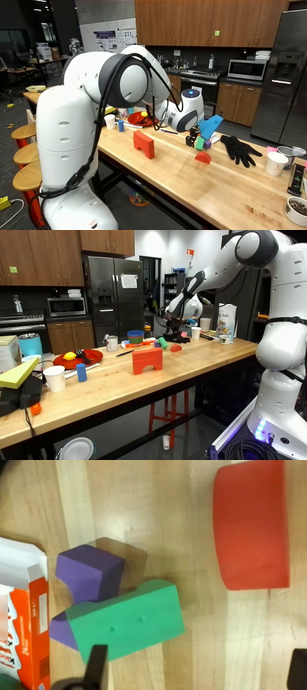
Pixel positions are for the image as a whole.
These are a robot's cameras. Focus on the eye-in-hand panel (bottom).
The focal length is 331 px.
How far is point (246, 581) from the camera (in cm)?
19.8
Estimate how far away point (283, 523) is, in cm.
17.1
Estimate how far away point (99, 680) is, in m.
0.123
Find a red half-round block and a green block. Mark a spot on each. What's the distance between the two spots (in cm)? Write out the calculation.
Red half-round block: at (250, 528), depth ≈ 17.8 cm
Green block: at (129, 623), depth ≈ 21.7 cm
Gap across the image ≈ 8.3 cm
Depth gap = 21.7 − 17.8 = 3.9 cm
Distance = √(gap across the image² + depth gap²) = √(8.3² + 3.9²) = 9.2 cm
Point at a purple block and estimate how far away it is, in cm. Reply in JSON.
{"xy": [89, 572], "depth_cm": 23.3}
